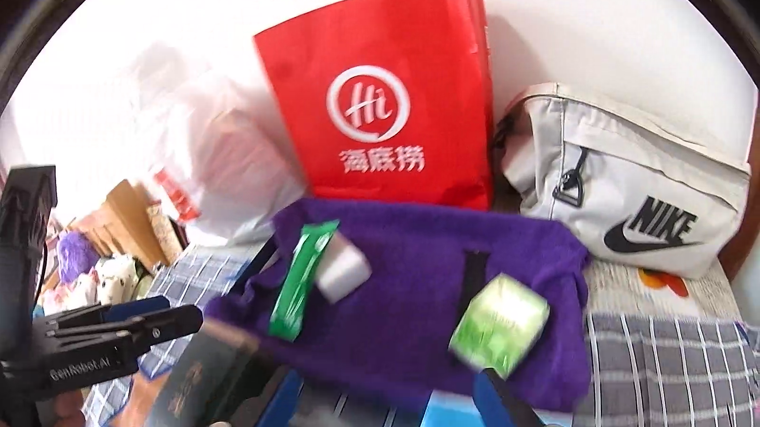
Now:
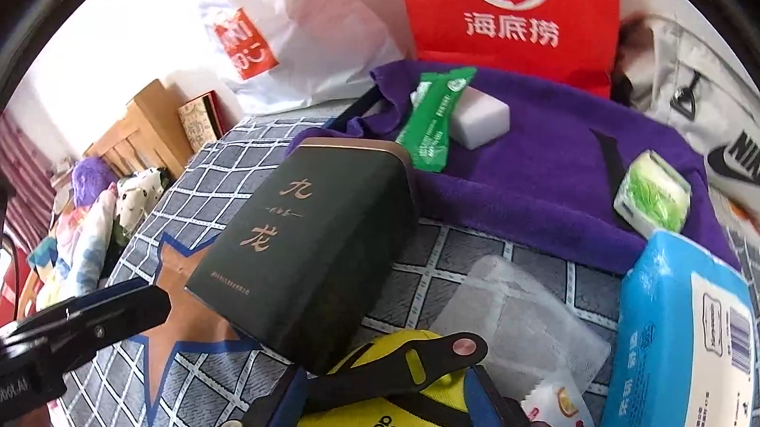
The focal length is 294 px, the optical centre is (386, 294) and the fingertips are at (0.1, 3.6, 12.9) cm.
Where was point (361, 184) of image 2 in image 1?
[225, 374]
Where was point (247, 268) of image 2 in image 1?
[172, 424]
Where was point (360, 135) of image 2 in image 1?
[250, 299]
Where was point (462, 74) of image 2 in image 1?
[329, 228]
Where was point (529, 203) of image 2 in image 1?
[341, 376]
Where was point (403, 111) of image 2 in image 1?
[288, 265]
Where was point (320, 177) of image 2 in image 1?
[207, 362]
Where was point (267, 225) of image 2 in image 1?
[179, 399]
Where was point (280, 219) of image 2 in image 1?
[185, 396]
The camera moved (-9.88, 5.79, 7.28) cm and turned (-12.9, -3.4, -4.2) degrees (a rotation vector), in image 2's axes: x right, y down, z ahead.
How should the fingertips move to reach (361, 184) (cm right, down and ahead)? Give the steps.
Same point in image 1: (225, 374)
Lens distortion: too large to triangulate
Estimated depth ≈ 12.9 cm
Right of the camera ≈ -1.1 cm
Down from the camera ≈ -5.1 cm
Offset = (right, down, depth) - fingertips = (-1.1, -5.1, 12.9) - (0.1, 3.6, 12.9) = (-1.2, -8.7, 0.0) cm
If I closed now, would that point be between the fingertips? no
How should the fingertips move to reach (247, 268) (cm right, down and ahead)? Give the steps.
Same point in image 1: (172, 424)
Lens distortion: too large to triangulate
Estimated depth ≈ 11.7 cm
Right of the camera ≈ -6.0 cm
Down from the camera ≈ -1.2 cm
Offset = (right, down, depth) - fingertips = (-6.0, -1.2, 11.7) - (0.1, 3.6, 12.9) = (-6.1, -4.8, -1.2) cm
If I closed now, would that point be between the fingertips? no
